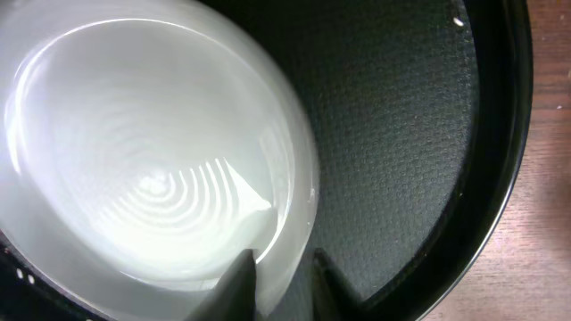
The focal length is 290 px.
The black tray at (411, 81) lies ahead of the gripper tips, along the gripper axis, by 10.1 centimetres.
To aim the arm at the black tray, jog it 7.3 centimetres to the right and 4.0 centimetres up.
